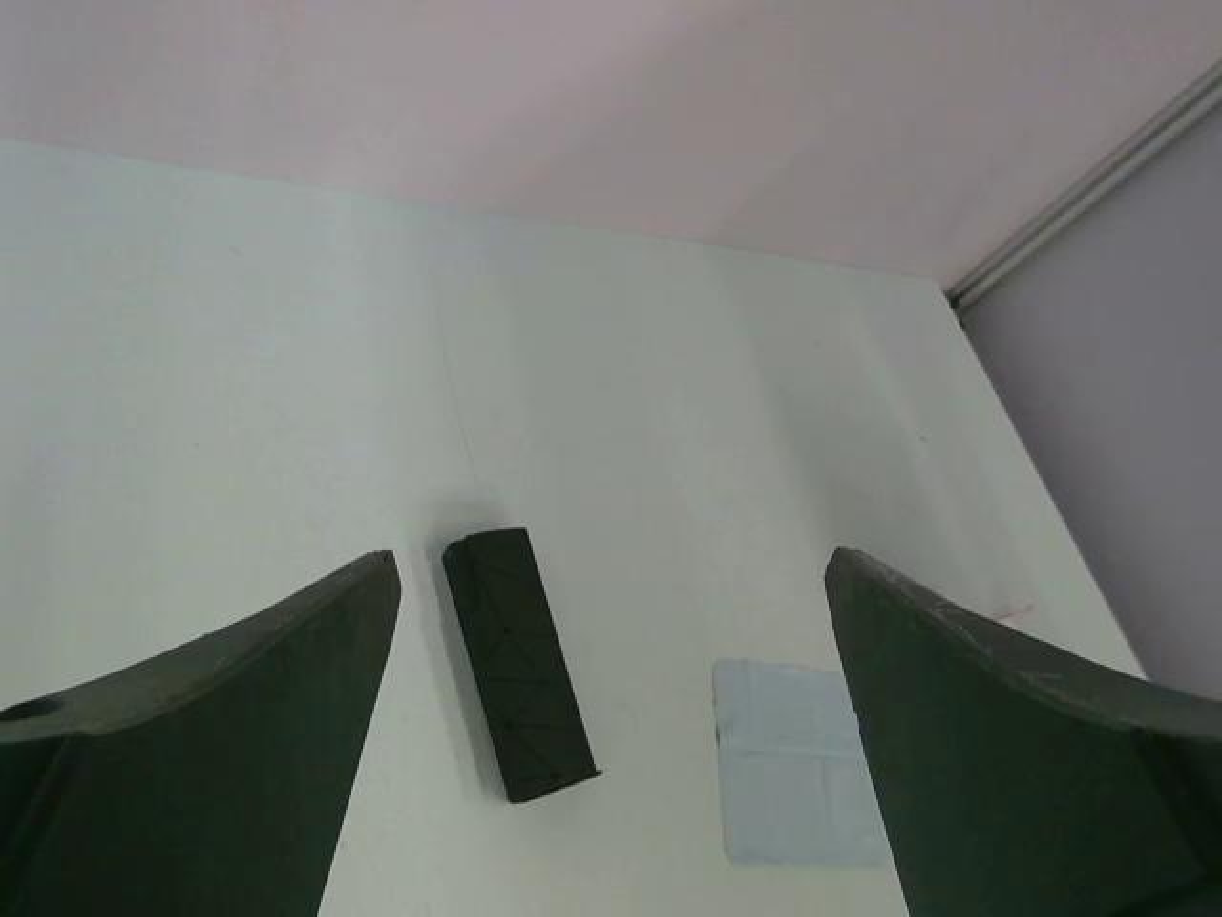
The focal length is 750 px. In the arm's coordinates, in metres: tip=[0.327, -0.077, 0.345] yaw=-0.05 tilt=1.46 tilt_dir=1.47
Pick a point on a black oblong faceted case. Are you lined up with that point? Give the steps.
Black oblong faceted case: pixel (510, 639)
Where the gripper would land if lowered vertically: (366, 794)
Offset right in the image ≈ 0.067 m
Offset up in the image ≈ 0.089 m
Image right, in the arm's axes = (cos(yaw), sin(yaw)) = (cos(-0.05), sin(-0.05)) = (0.999, -0.050)
Image up, in the arm's axes = (-sin(yaw), cos(yaw)) = (0.050, 0.999)
Move = offset right * image right + offset up * image up = 0.067 * (0.999, -0.050) + 0.089 * (0.050, 0.999) = (0.071, 0.086) m
Target = tip + move = (0.327, -0.077) + (0.071, 0.086) = (0.398, 0.009) m
Distance to move = sqrt(0.071^2 + 0.086^2) = 0.112 m
Lined up (within 0.02 m)? 0.112 >= 0.02, so no
